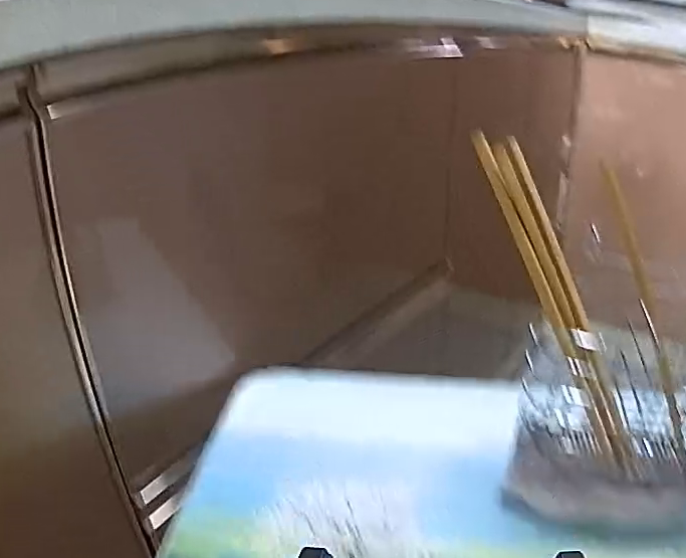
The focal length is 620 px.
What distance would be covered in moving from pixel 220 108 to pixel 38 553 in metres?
0.358

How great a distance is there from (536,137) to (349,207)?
1.910ft

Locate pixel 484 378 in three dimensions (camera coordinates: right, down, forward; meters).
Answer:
(0.267, 0.186, 1.136)

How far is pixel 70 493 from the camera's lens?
411 millimetres

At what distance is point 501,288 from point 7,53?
3.089 feet

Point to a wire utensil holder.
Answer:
[615,437]

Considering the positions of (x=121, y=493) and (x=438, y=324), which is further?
(x=438, y=324)

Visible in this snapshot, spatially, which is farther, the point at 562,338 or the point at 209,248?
the point at 209,248

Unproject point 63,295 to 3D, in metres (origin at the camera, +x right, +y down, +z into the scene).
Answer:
(-0.187, 0.003, 0.386)

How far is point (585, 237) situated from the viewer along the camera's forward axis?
134.0 cm

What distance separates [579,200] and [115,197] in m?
1.145

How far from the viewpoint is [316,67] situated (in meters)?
0.543

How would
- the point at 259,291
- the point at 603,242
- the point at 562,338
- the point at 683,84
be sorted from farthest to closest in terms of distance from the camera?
1. the point at 603,242
2. the point at 683,84
3. the point at 259,291
4. the point at 562,338

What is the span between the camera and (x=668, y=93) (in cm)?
111.5

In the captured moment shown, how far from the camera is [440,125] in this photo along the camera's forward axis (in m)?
0.761

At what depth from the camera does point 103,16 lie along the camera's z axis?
13.66 inches

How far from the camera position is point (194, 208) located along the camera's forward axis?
18.47 inches

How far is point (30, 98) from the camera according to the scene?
33.1 cm
